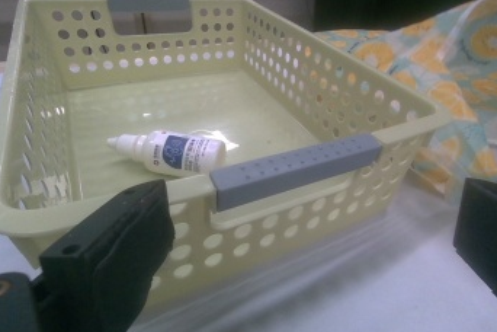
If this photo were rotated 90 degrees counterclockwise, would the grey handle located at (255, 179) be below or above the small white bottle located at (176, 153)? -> above
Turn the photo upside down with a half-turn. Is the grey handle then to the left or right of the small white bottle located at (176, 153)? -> left
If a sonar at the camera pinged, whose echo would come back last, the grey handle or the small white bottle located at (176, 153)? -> the small white bottle
